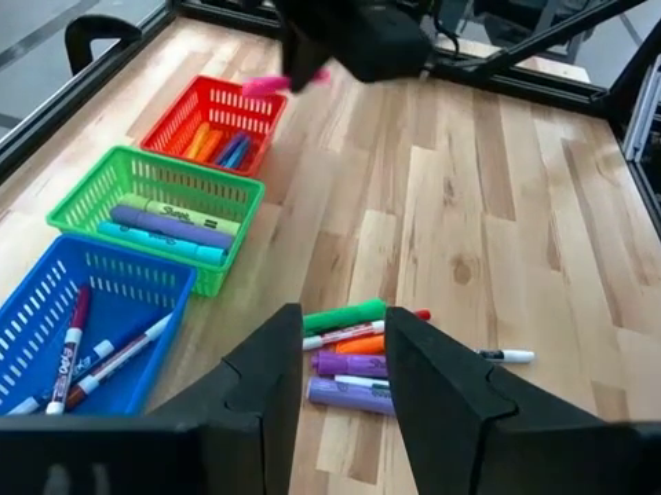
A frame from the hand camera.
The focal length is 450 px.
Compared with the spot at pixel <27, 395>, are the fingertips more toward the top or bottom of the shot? top
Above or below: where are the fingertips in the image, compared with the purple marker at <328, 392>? above
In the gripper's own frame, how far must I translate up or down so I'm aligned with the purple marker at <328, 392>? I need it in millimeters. 162 mm down
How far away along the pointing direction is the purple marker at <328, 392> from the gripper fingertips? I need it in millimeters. 186 mm
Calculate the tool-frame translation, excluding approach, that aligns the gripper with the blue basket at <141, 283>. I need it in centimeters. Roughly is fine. 15 cm left / 9 cm down
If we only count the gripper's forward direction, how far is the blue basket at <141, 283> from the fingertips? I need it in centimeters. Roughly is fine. 23 cm
